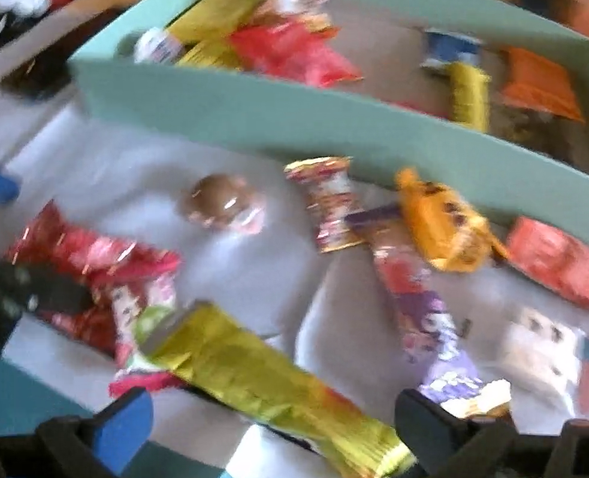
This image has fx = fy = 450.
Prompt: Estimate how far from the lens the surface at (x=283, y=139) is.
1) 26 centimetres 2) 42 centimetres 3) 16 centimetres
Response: 1

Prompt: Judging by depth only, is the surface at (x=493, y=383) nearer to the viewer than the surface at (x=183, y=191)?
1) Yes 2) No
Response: 1

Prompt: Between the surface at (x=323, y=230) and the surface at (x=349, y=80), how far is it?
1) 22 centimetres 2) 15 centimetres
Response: 2

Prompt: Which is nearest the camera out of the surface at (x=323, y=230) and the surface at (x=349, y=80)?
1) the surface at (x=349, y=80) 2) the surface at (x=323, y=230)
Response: 2

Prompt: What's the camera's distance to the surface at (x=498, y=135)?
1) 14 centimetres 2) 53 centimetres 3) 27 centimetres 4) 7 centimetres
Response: 3

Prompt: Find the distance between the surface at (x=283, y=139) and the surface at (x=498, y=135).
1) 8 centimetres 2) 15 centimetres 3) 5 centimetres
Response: 2

